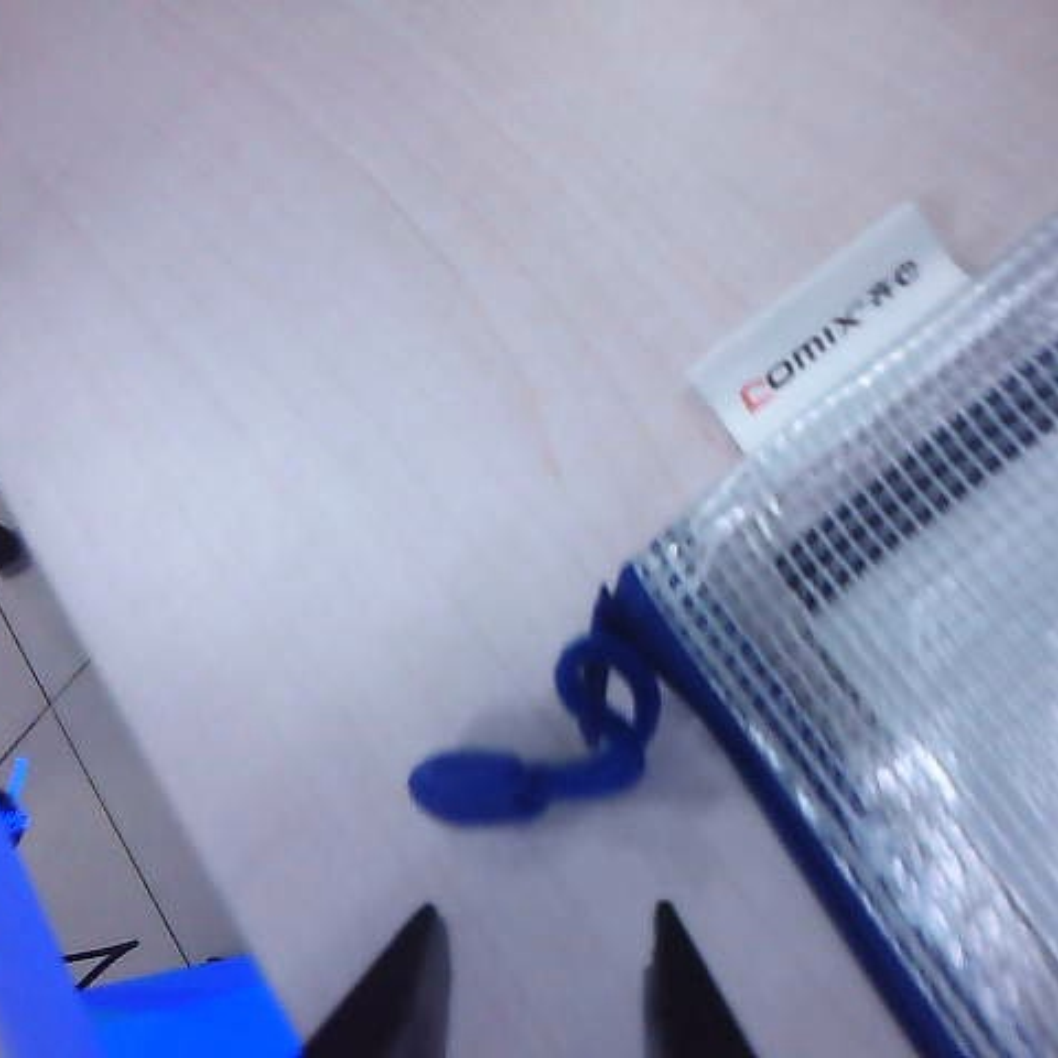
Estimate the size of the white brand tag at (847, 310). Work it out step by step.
True size ≈ 4.3 cm
Edge pixels: (715, 413), (938, 240)
Apparent size = √((938 − 715)² + (413 − 240)²) = 282 px
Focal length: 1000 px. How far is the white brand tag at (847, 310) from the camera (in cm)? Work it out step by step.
Distance from the camera = focal length × true size / apparent size = 1000 × 4.3 / 282 = 15.2 cm
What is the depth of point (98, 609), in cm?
20.9
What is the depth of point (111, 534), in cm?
21.2
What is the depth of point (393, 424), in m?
0.189
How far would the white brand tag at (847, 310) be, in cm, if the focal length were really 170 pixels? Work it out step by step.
Distance from the camera = focal length × true size / apparent size = 170 × 4.3 / 282 = 2.6 cm
